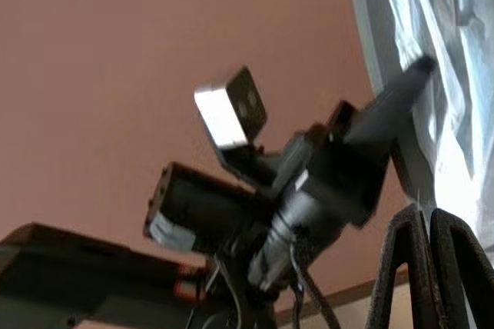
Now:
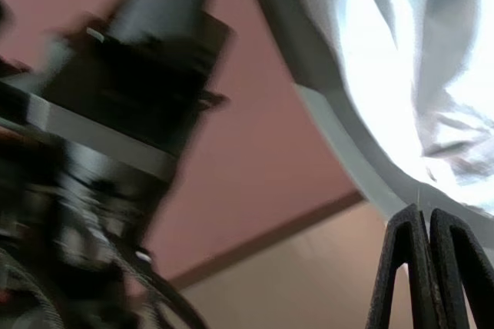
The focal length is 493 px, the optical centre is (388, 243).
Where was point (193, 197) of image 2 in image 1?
hidden
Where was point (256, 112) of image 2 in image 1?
hidden
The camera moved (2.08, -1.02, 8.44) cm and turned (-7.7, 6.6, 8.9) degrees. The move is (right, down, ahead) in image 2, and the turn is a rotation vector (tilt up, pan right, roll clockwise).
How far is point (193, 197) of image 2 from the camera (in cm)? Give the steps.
Match in image 1: hidden, so can't triangulate
Estimated depth ≈ 56.0 cm
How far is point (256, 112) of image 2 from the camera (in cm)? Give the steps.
Match in image 1: hidden, so can't triangulate
Estimated depth ≈ 55.5 cm
